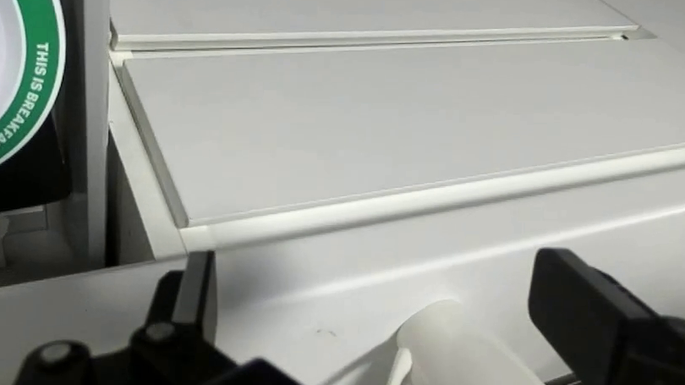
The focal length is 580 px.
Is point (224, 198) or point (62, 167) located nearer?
point (224, 198)

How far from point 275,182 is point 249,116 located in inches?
2.47

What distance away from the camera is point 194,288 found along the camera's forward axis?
130 mm

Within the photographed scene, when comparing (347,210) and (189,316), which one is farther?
(347,210)

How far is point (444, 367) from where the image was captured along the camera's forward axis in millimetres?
345

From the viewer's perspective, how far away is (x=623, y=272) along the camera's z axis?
481mm

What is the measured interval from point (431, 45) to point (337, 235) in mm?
293

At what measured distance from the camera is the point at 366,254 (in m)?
0.32

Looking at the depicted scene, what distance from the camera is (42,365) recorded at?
9.6cm

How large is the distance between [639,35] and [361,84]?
1.356ft

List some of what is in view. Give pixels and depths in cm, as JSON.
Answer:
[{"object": "white mug", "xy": [471, 357], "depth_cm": 34.4}]

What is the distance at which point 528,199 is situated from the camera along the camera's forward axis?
0.41 metres

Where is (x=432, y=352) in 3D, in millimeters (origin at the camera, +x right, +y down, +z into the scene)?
(52, 94, 353)

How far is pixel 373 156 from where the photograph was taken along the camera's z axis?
1.335 ft

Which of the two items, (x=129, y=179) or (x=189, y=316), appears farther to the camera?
(x=129, y=179)

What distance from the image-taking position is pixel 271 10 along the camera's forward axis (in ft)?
1.69

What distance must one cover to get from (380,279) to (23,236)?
266mm

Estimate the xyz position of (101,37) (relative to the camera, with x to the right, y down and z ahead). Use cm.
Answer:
(-12.0, -7.8, 27.5)
